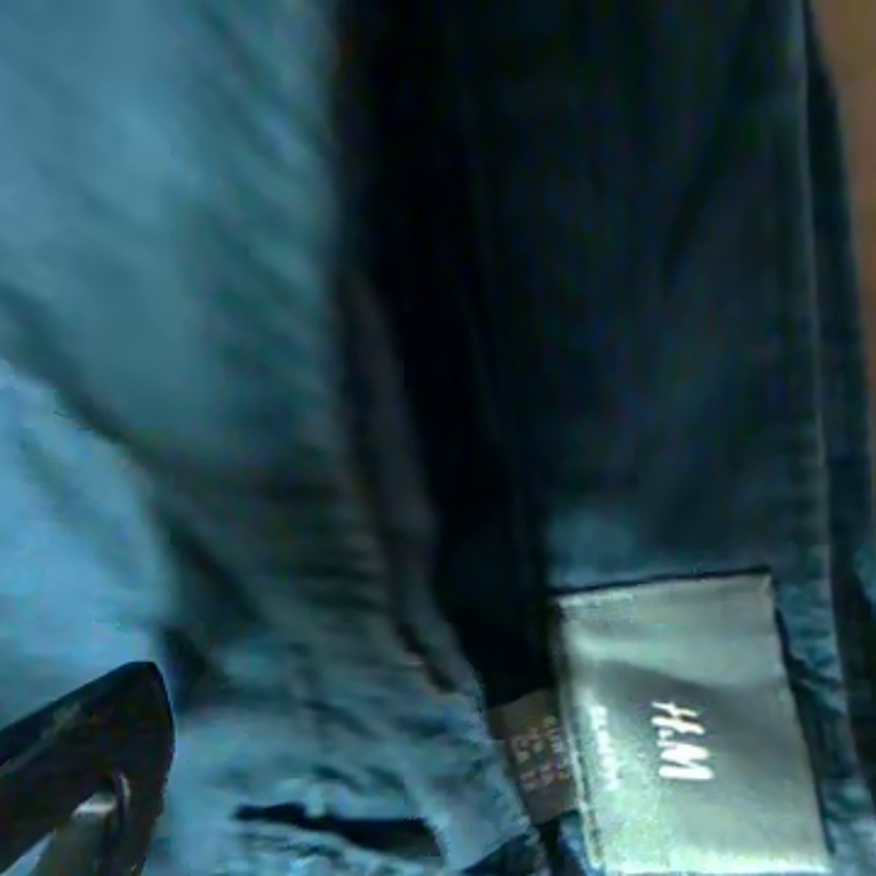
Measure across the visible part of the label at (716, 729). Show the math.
Physical size ≈ 3.5 cm
Edge pixels: (570, 755), (797, 715)
Apparent size = sqrt((797 - 570)^2 + (755 - 715)^2) = 230 px
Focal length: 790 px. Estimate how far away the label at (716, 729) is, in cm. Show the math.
Depth = focal length * physical size / apparent size = 790 * 3.5 / 230 = 12.0 cm
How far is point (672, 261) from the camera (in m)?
0.108
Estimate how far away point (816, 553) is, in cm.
11.0
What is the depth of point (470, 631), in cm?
12.3
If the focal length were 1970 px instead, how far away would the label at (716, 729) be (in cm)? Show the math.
Depth = focal length * physical size / apparent size = 1970 * 3.5 / 230 = 30.0 cm
